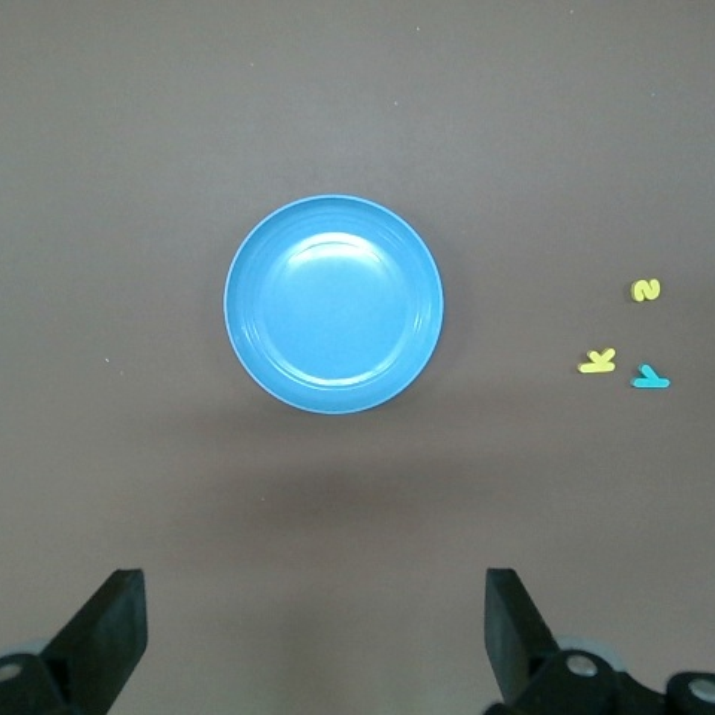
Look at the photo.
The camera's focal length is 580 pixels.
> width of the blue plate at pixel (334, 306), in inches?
Width-wise, the blue plate at pixel (334, 306) comes in at 7.7 inches.
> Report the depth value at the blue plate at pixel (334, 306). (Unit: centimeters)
From where the picture was taken, the blue plate at pixel (334, 306) is about 53.7 centimeters away.
